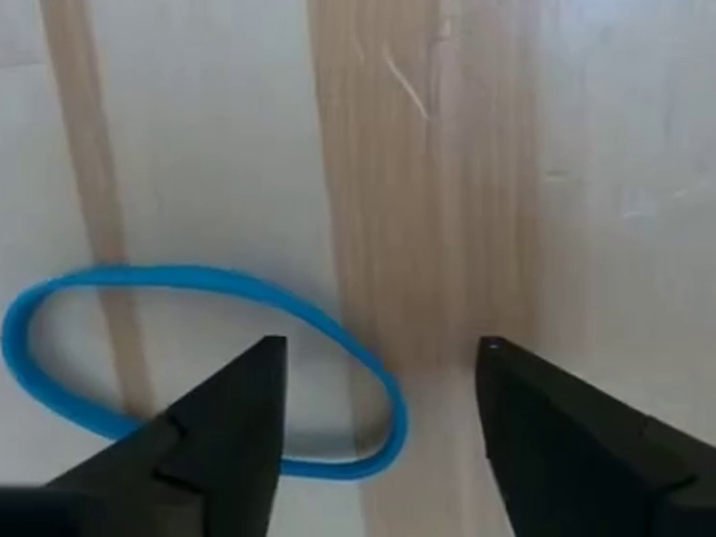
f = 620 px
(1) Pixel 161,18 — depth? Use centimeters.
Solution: 9.8
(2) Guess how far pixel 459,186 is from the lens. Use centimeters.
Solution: 10.6
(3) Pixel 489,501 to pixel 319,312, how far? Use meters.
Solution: 0.051
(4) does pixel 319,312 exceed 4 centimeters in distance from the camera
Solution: yes
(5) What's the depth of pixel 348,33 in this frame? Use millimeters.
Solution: 99
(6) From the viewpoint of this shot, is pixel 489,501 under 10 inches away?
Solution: yes
